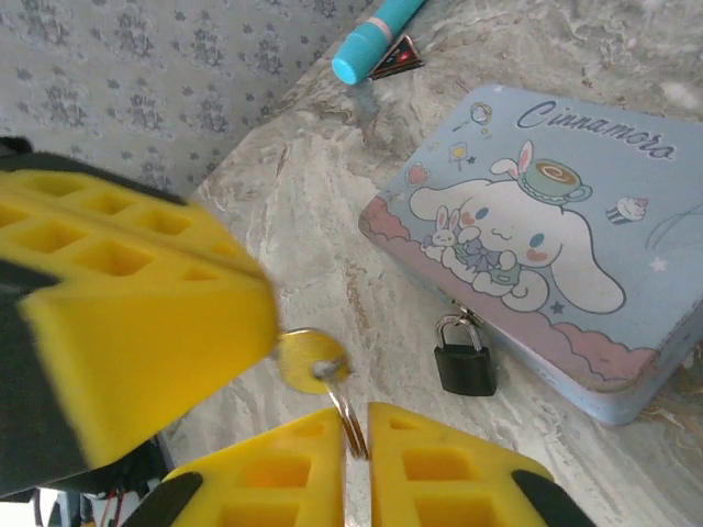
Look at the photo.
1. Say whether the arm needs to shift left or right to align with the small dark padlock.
right
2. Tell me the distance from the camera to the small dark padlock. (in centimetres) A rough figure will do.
24 centimeters
